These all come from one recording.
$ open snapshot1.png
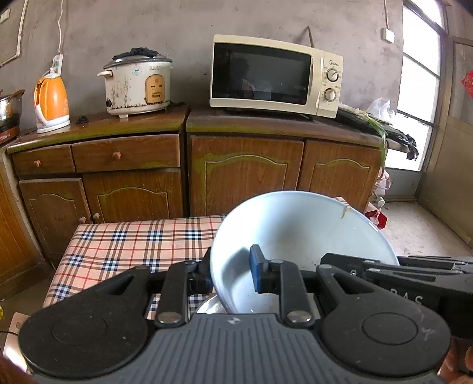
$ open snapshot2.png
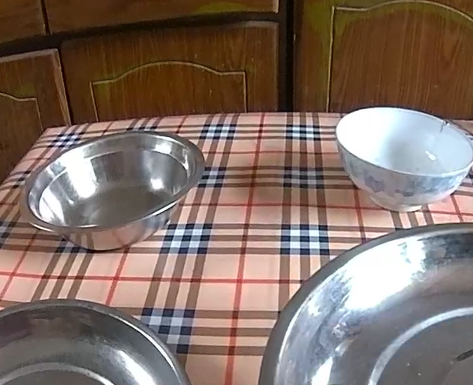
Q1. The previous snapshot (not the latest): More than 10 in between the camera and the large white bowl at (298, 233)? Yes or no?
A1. No.

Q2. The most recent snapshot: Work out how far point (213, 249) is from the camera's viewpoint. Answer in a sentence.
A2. It's 15.6 in away.

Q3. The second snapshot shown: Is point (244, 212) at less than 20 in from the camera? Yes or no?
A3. Yes.

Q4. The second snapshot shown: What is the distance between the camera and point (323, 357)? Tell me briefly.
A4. Depth: 7.0 in.

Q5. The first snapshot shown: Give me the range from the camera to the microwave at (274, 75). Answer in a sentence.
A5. It's about 24.7 in away.

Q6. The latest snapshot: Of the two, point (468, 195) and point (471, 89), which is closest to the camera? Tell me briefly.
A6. point (468, 195)

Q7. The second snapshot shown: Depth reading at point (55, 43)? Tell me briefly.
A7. Somewhere near 29.6 in.

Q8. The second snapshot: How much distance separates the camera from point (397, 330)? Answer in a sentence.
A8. Point (397, 330) sits about 7.5 in away.

